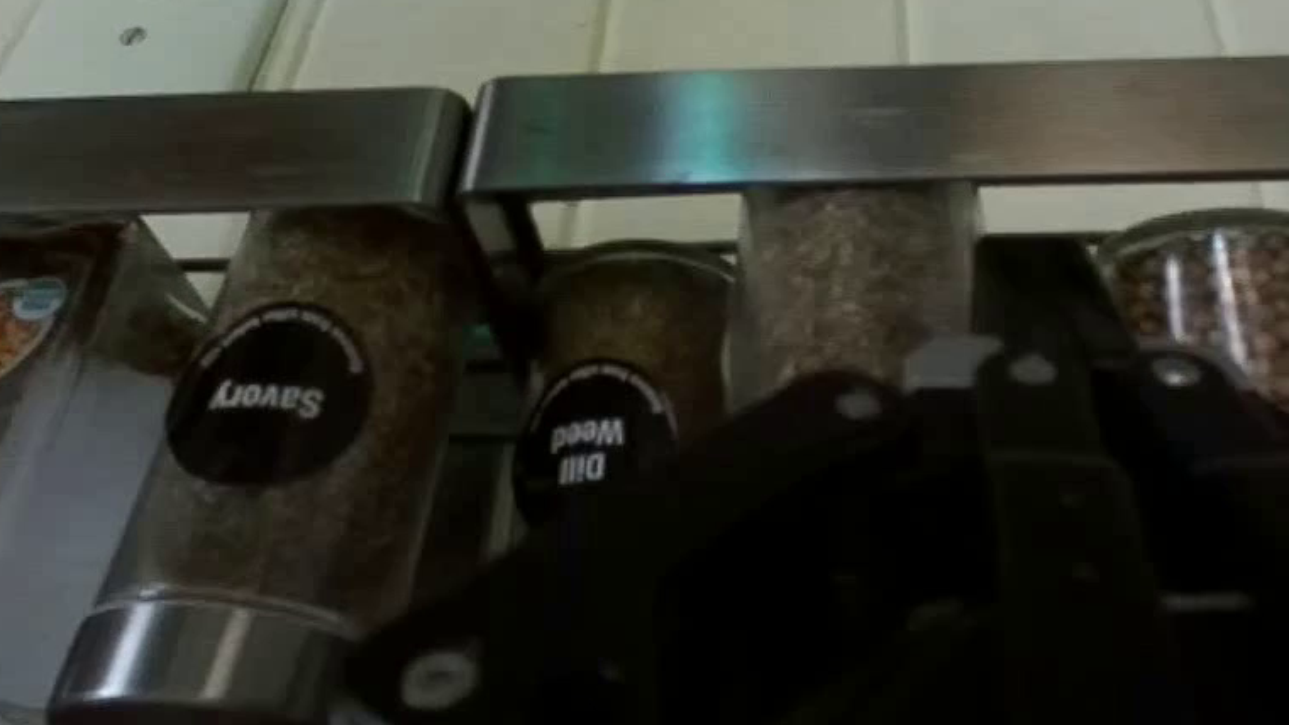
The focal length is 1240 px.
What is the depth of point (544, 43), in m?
0.342
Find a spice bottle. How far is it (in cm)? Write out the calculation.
Pixel: (280, 519)
Opposite edges: (162, 443), (420, 548)
Size in the image = √((420 - 162)² + (548 - 443)²) = 279 px
True size ≈ 4.1 cm
Depth = focal length × true size / size in the image = 1240 × 4.1 / 279 = 18.2 cm
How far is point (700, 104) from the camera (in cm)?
20.7
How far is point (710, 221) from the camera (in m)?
0.236
